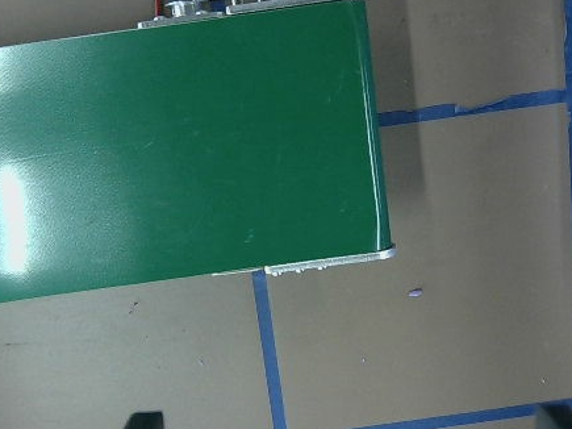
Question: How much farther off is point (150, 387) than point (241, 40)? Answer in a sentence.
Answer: Behind point (241, 40), at a greater camera distance, sits point (150, 387), by 121 mm.

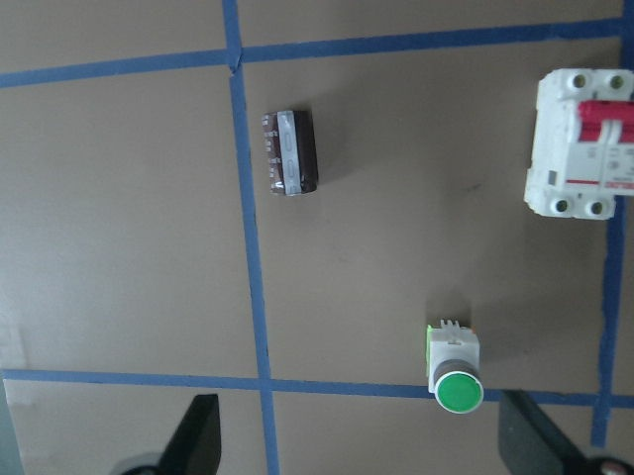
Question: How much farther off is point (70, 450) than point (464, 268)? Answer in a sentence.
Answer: Behind point (464, 268), at a greater camera distance, sits point (70, 450), by 94 mm.

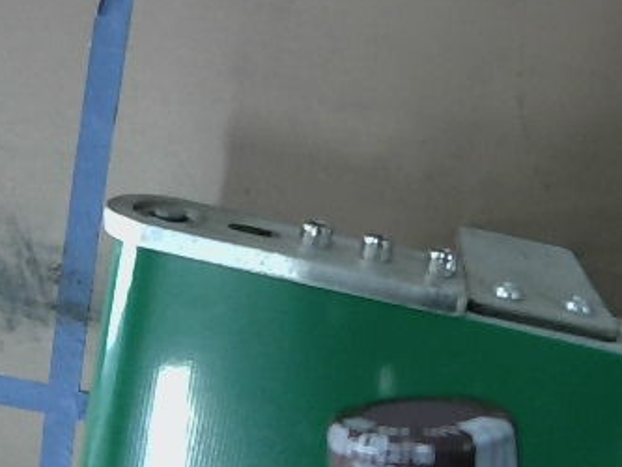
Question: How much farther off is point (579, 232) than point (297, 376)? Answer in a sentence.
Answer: Behind point (297, 376), at a greater camera distance, sits point (579, 232), by 52 mm.

